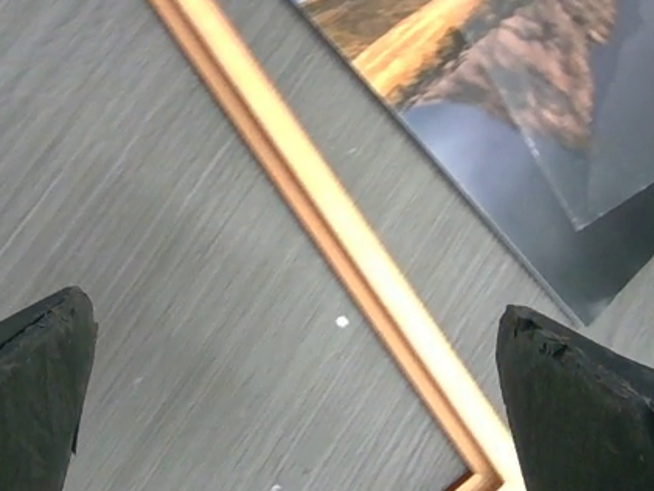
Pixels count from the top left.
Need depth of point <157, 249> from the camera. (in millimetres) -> 301 millimetres
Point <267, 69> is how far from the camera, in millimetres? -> 319 millimetres
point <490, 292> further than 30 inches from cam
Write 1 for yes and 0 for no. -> 0
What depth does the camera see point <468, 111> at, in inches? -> 13.1 inches
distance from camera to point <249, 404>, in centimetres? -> 30.4 centimetres
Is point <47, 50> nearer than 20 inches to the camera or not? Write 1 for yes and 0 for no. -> 1
